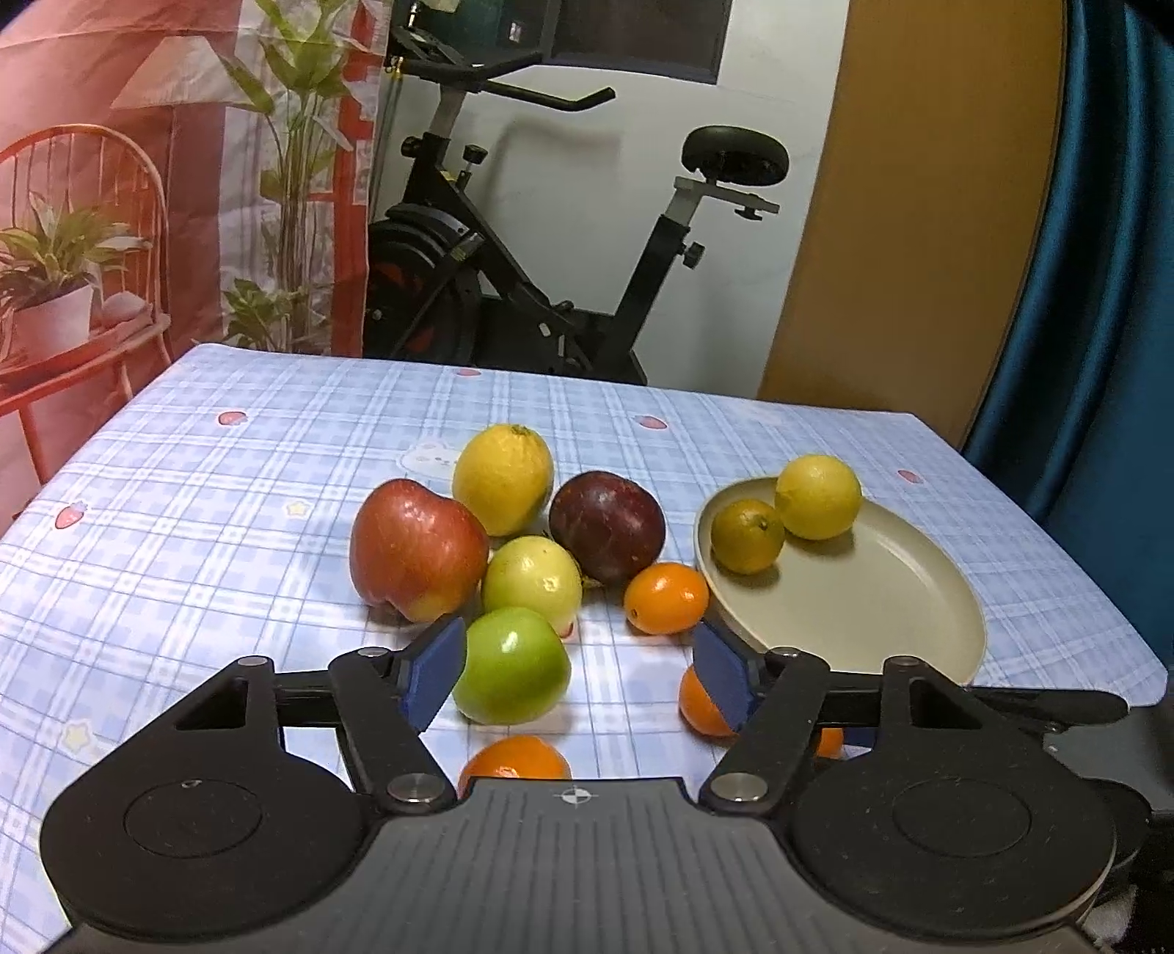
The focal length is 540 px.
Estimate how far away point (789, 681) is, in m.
0.085
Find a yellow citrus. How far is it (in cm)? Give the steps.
Pixel: (503, 478)
Endpoints: (471, 439), (540, 513)
Apparent size = √((540 - 471)² + (513 - 439)²) = 101 px
Physical size ≈ 5.1 cm
Depth = focal length × physical size / apparent size = 540 × 5.1 / 101 = 27.3 cm
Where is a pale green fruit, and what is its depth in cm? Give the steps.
Pixel: (530, 584)
Endpoints: (489, 565), (582, 598)
Apparent size = √((582 - 489)² + (598 - 565)²) = 99 px
Physical size ≈ 4.2 cm
Depth = focal length × physical size / apparent size = 540 × 4.2 / 99 = 22.9 cm
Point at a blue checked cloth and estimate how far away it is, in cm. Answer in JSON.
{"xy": [221, 498], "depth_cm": 27.7}
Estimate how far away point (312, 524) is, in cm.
27.6
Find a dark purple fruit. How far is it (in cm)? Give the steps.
Pixel: (607, 525)
Endpoints: (570, 478), (646, 568)
Apparent size = √((646 - 570)² + (568 - 478)²) = 118 px
Physical size ≈ 5.6 cm
Depth = focal length × physical size / apparent size = 540 × 5.6 / 118 = 25.6 cm
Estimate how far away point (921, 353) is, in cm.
55.7
